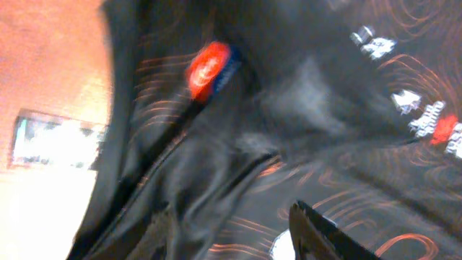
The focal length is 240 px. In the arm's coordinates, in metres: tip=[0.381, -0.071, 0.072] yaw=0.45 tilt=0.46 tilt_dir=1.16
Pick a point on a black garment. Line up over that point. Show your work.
Black garment: pixel (300, 134)
Where the gripper would land: (191, 159)
Offset right in the picture ≈ 0.094 m
Offset up in the picture ≈ 0.012 m
Picture right, in the arm's axes = (cos(yaw), sin(yaw)) = (cos(0.45), sin(0.45)) = (0.900, 0.435)
Picture up, in the arm's axes = (-sin(yaw), cos(yaw)) = (-0.435, 0.900)
Move = offset right × picture right + offset up × picture up = 0.094 × (0.900, 0.435) + 0.012 × (-0.435, 0.900) = (0.079, 0.052) m
Target = tip + move = (0.381, -0.071) + (0.079, 0.052) = (0.460, -0.019) m
Distance to move = √(0.079² + 0.052²) = 0.095 m
Lined up before the move (within 0.02 m)? 0.095 ≥ 0.02, so no
